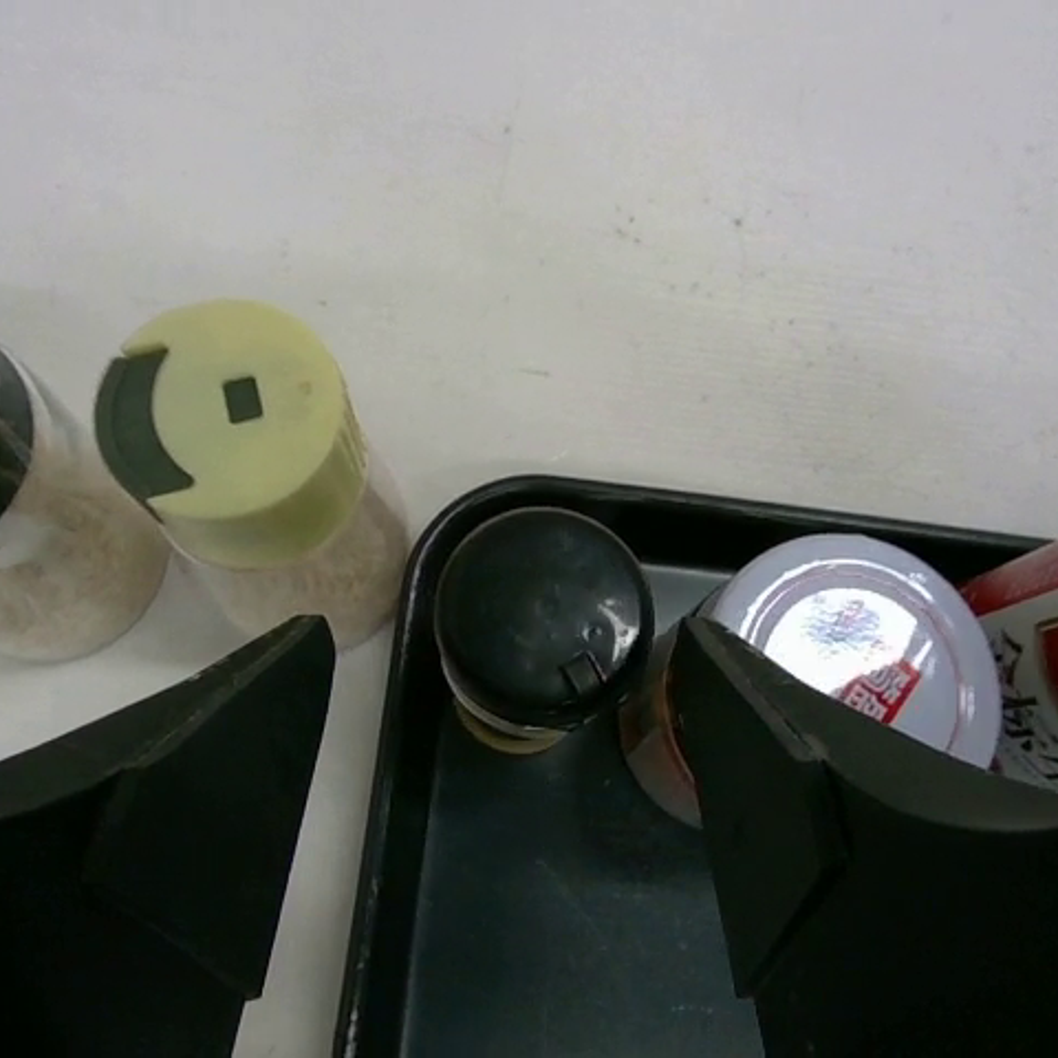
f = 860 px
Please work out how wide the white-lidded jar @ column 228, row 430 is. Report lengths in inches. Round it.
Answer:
Maybe 2 inches.
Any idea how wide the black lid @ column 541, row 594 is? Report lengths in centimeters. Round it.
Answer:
My estimate is 4 centimeters.
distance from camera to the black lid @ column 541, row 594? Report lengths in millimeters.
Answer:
158 millimeters or so.
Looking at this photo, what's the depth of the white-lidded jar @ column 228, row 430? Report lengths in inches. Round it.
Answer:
6 inches or so.
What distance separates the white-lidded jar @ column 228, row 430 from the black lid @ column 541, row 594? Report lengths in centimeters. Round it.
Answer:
The distance is about 7 centimeters.
